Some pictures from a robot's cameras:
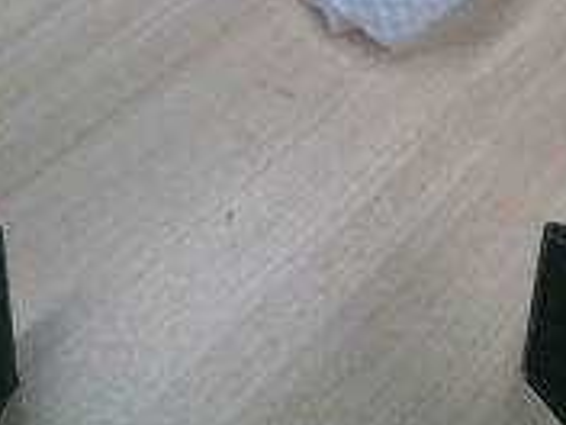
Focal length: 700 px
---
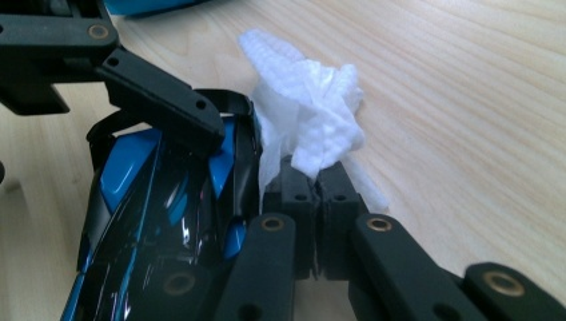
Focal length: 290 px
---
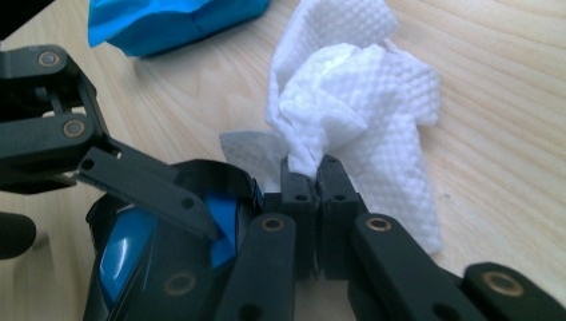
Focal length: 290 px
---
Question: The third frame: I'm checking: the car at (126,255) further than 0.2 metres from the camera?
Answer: No.

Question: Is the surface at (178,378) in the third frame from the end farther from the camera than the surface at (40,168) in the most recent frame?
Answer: Yes.

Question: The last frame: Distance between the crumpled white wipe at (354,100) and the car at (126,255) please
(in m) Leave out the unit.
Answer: 0.094

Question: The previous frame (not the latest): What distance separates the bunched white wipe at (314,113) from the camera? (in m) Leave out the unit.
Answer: 0.091

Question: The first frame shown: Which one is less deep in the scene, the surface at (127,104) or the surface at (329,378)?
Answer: surface at (329,378)

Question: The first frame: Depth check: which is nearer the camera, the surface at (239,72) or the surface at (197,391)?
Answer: surface at (197,391)

